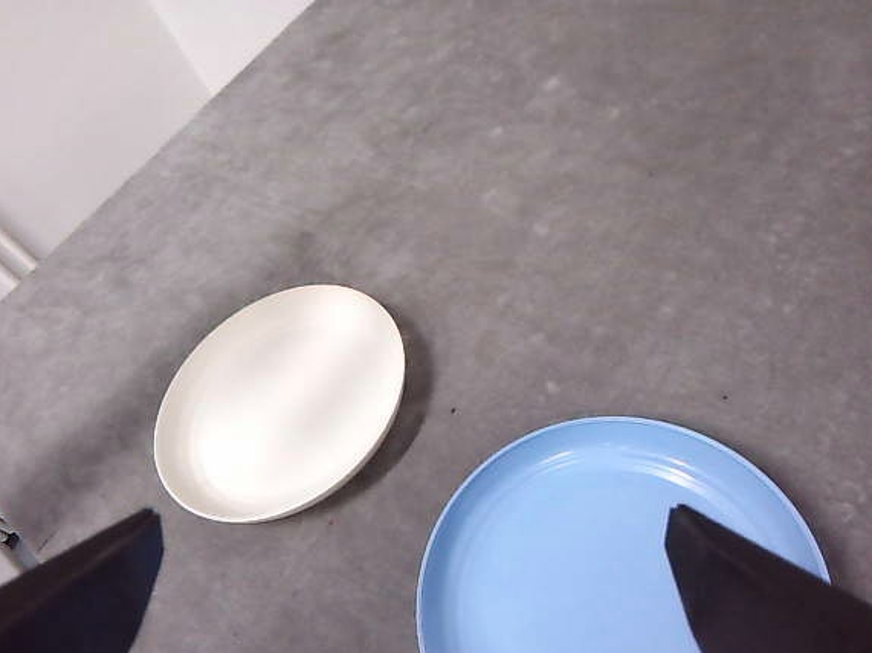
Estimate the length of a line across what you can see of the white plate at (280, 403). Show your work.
Actual size: about 19.8 cm
Edges: (180, 506), (381, 305)
Size in pixels = sqrt((381 - 180)^2 + (506 - 305)^2) = 284 px
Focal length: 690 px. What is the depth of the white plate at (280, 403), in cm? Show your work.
Distance = focal length * actual size / size in pixels = 690 * 19.8 / 284 = 48.1 cm
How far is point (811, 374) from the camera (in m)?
0.392
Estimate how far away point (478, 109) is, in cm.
63.8
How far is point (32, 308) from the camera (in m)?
0.714
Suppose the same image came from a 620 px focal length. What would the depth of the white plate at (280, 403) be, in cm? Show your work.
Distance = focal length * actual size / size in pixels = 620 * 19.8 / 284 = 43.2 cm
